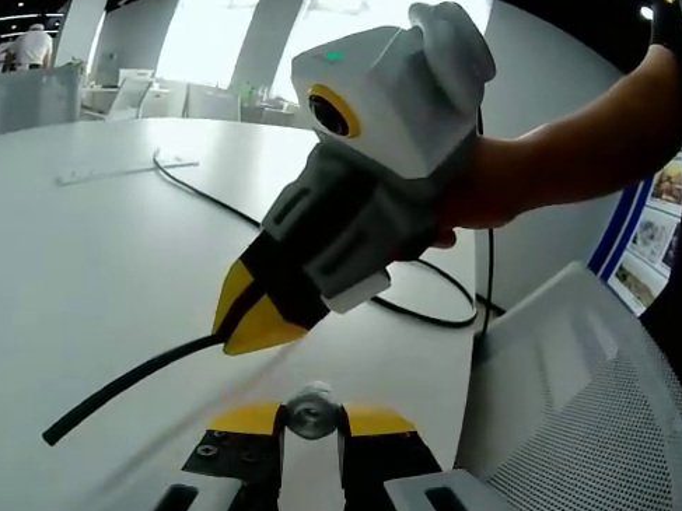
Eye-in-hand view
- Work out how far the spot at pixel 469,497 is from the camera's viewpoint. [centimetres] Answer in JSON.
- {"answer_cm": 4.6}
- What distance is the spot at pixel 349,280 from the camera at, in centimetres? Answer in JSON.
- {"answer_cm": 13.4}
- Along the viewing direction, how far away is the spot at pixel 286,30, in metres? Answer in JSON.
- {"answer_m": 2.433}
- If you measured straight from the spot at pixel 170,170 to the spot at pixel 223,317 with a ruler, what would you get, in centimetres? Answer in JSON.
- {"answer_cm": 43.5}
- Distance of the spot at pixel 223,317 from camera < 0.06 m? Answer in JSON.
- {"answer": false}
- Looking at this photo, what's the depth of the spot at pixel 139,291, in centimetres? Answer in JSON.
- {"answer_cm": 20.1}
